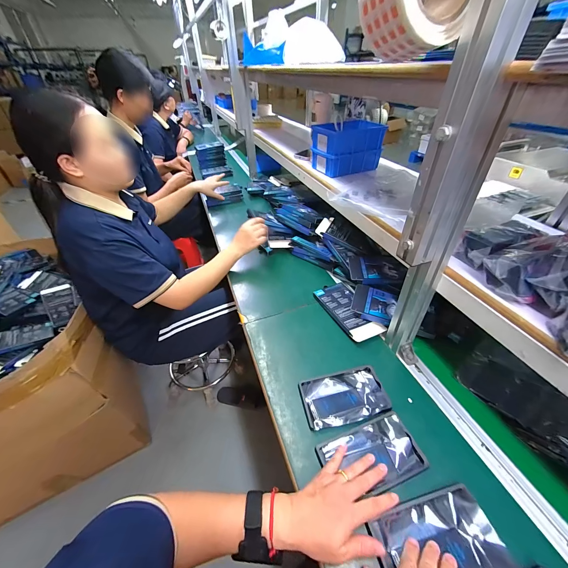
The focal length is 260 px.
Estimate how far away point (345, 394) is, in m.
0.490
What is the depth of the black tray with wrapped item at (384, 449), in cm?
42.3
